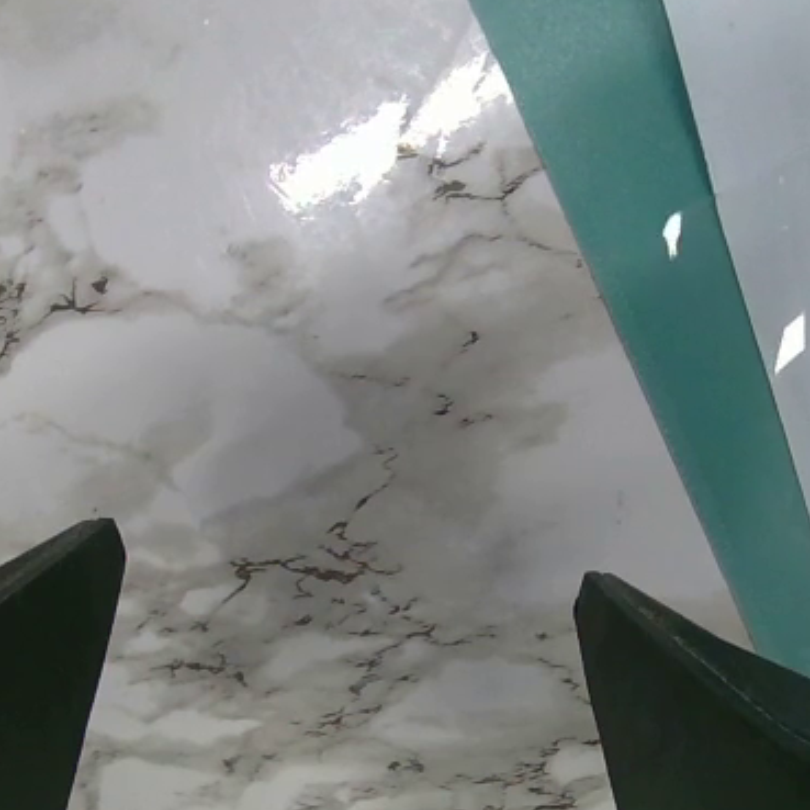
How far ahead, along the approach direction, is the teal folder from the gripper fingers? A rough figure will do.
Something like 6cm.
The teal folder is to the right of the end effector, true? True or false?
True
